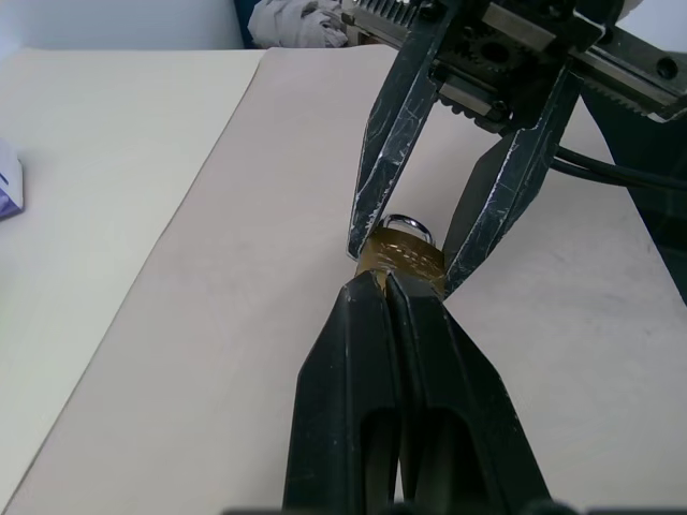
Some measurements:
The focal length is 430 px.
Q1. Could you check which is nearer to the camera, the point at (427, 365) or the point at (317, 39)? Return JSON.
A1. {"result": "point at (427, 365)"}

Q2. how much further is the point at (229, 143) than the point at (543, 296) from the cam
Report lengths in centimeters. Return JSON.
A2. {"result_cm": 13.8}

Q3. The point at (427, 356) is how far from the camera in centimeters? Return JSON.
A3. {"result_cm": 6.5}

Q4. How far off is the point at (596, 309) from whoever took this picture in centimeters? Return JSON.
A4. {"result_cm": 26.4}

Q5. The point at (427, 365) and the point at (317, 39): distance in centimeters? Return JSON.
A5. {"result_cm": 89.2}

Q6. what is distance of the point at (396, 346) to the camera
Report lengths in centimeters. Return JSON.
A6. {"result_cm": 7.0}

